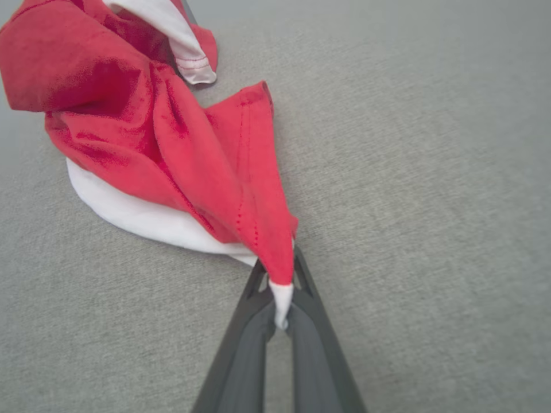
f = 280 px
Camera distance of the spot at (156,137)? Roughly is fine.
I'd estimate 155 millimetres.

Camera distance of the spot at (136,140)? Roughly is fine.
I'd estimate 159 millimetres.

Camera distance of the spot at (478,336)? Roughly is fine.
I'd estimate 85 millimetres.

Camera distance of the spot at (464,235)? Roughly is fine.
I'd estimate 103 millimetres.

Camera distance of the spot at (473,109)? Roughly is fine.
I'd estimate 135 millimetres.

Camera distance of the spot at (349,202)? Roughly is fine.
I'd estimate 125 millimetres.

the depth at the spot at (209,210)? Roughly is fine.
The camera is 117 millimetres from the spot at (209,210).

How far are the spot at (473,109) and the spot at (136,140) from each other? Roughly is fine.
They're about 172 millimetres apart.

